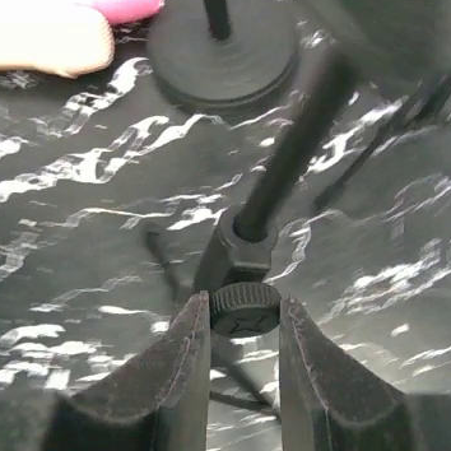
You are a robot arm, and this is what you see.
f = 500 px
What's the remaining forward stroke to the pole at x=289, y=154?
Answer:
1.3 centimetres
Range to the round knob at x=245, y=308?
A: 22.4 centimetres B: 14.2 centimetres
Answer:
B
how far left or right do the fingers have to go to be in line with the pole at x=289, y=154
Answer:
Right by 1.1 centimetres
